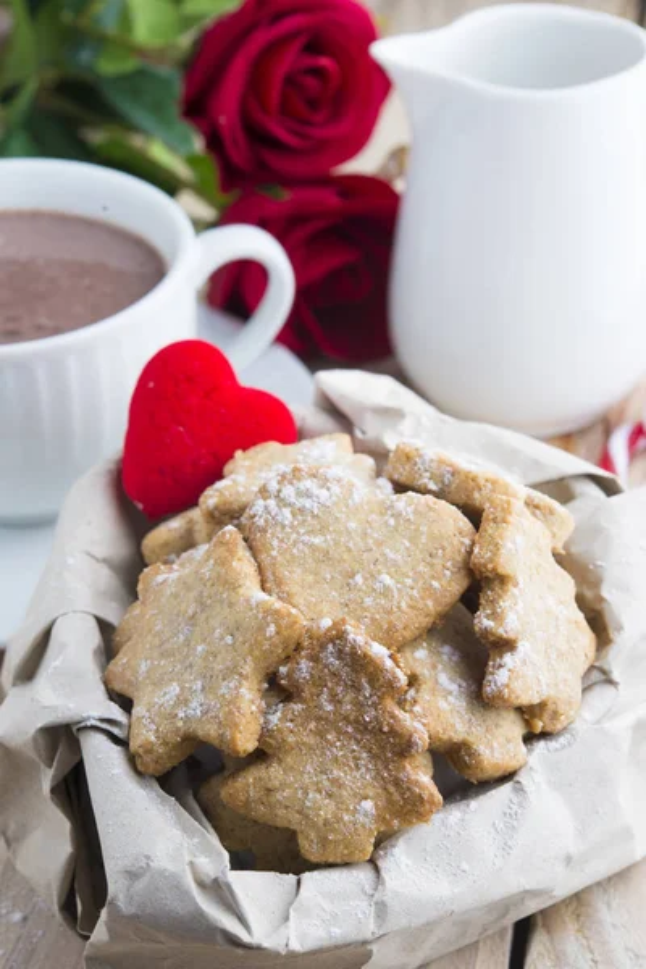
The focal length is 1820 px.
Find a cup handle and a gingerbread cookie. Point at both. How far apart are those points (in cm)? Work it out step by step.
Cup handle: at (275, 289), depth ≈ 62.1 cm
Gingerbread cookie: at (199, 654), depth ≈ 45.2 cm
Gap in the image plane ≈ 11.0 cm
Depth gap = 62.1 − 45.2 = 16.9 cm
Straight-line distance = √(gap in the image plane² + depth gap²) = √(11.0² + 16.9²) = 20.2 cm
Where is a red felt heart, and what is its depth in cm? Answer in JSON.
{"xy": [192, 425], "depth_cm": 50.7}
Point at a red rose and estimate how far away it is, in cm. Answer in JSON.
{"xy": [323, 264], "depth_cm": 65.5}
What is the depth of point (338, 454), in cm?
50.1
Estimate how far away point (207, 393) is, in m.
0.508
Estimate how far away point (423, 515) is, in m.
0.468
